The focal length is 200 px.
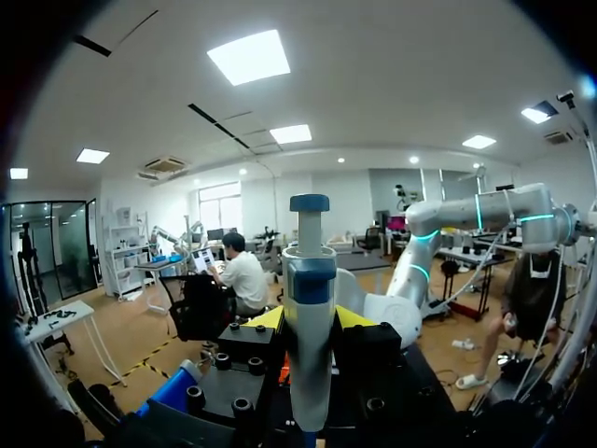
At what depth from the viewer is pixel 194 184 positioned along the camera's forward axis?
189.00 inches

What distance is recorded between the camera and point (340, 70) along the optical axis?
141.0cm

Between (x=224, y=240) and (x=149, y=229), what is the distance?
147.85 inches

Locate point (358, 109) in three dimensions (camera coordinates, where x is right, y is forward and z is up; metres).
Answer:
(0.676, 2.205, 1.647)

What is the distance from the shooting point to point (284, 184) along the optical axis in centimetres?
527.1

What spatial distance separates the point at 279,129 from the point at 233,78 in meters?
1.35

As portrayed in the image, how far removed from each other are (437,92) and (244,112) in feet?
7.84

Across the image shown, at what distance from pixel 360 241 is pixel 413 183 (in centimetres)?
243.8

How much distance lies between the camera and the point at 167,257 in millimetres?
2890

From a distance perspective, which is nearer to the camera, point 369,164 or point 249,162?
point 249,162

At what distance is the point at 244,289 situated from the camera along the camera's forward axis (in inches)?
68.70

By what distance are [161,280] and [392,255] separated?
4.77 m

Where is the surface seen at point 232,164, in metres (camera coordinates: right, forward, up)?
(-1.577, 3.780, 1.443)

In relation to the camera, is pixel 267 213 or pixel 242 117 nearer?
pixel 242 117

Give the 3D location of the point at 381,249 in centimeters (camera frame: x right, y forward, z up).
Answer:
(188.9, 486.9, -42.1)

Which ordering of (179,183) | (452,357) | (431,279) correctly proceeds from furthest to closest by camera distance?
(179,183)
(431,279)
(452,357)

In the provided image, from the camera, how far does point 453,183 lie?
4795mm

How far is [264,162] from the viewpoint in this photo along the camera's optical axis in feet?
13.35

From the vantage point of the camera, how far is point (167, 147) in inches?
95.79

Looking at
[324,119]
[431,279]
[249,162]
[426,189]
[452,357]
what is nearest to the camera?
[452,357]

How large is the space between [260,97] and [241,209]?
3.94 m

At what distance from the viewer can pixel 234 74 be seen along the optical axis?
1.25 metres

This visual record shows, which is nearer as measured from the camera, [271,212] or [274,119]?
[274,119]
